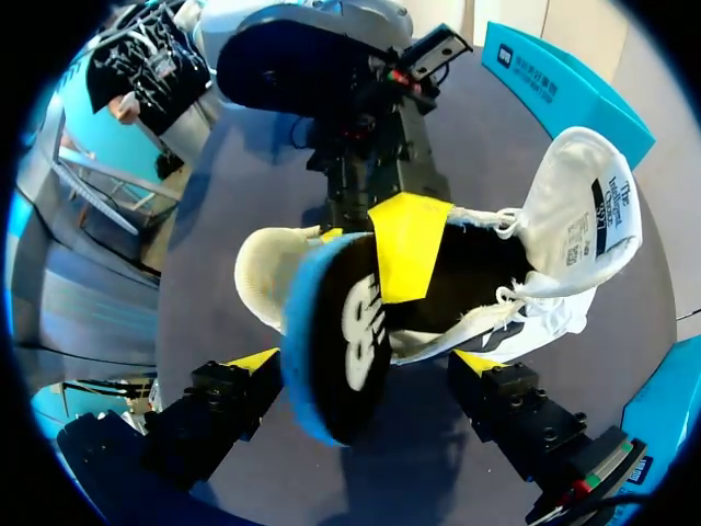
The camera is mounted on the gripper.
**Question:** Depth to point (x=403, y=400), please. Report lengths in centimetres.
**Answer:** Approx. 17.2 cm

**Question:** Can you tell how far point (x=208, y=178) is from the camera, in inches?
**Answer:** Approx. 11.3 in

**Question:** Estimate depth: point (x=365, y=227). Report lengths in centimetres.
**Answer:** Approx. 11.3 cm

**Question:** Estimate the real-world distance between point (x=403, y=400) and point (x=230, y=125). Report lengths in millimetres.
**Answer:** Approx. 528 mm

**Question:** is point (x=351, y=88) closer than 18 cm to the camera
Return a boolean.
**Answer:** True

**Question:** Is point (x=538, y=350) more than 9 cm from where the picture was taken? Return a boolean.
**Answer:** True

